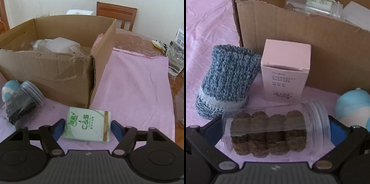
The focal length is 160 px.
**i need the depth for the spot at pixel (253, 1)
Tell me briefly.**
The spot at pixel (253, 1) is at a depth of 116mm.

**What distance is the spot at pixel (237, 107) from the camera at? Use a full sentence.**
The distance between the lens and the spot at pixel (237, 107) is 158mm.

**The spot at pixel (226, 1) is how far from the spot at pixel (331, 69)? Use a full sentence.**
Measured point to point, the spot at pixel (331, 69) and the spot at pixel (226, 1) are 269mm apart.

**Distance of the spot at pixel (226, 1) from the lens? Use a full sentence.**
The z-distance from the camera to the spot at pixel (226, 1) is 292mm.

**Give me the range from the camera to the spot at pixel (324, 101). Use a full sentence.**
The z-distance from the camera to the spot at pixel (324, 101) is 190mm.

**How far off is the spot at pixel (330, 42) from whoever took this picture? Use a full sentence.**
The range from the camera to the spot at pixel (330, 42) is 124mm.

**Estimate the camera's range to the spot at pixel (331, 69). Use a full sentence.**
From where the picture was taken, the spot at pixel (331, 69) is about 154mm away.

